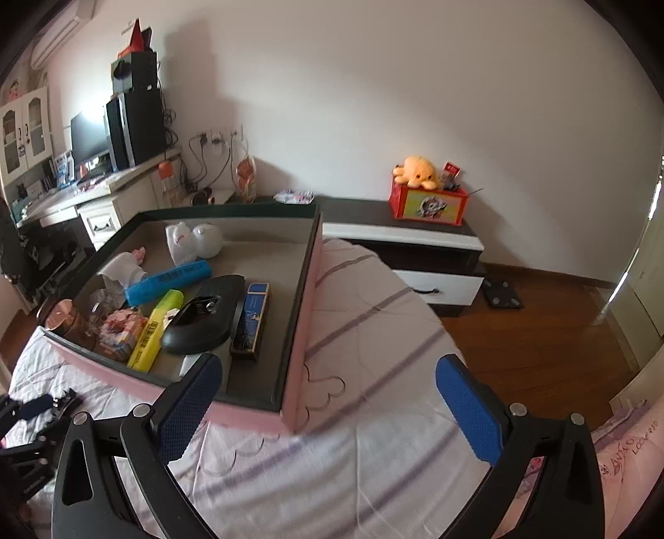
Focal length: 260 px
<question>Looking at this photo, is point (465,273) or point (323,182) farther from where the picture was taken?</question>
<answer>Point (323,182).</answer>
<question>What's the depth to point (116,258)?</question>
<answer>21.7 centimetres.</answer>
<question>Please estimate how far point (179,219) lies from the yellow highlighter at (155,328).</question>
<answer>18.0 centimetres.</answer>
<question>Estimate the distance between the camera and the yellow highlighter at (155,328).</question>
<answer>19.3 centimetres.</answer>
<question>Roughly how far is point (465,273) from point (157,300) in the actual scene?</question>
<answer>111.1 centimetres.</answer>
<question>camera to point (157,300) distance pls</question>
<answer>22.4 centimetres.</answer>
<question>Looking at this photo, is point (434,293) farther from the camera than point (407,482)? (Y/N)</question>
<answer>Y.</answer>
